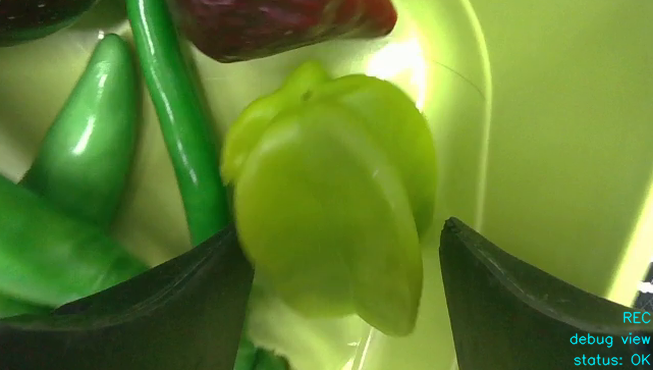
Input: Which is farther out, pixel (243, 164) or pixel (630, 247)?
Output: Pixel (243, 164).
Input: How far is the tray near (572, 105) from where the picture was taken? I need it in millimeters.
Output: 104 mm.
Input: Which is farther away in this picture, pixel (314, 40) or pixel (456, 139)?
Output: Pixel (456, 139).
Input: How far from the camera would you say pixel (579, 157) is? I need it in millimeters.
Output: 104 mm.
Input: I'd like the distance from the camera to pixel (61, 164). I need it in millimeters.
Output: 120 mm.
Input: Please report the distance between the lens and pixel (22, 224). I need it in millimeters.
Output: 92 mm.
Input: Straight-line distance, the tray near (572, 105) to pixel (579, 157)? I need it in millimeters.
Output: 13 mm.
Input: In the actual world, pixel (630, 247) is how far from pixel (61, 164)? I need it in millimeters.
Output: 139 mm.
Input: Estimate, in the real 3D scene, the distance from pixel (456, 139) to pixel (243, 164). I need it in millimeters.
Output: 78 mm.
